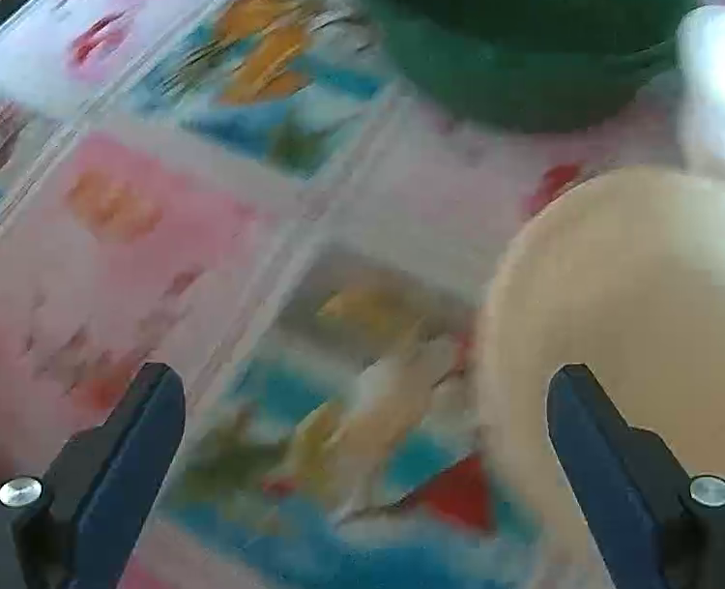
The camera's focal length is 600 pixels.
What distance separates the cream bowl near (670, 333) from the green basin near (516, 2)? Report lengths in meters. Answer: Straight line: 0.207 meters.
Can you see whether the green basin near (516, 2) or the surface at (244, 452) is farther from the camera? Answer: The green basin near (516, 2) is deeper.
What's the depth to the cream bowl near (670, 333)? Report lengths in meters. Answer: I'd say 0.213 meters.
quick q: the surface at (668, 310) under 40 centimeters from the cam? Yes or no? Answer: Yes.
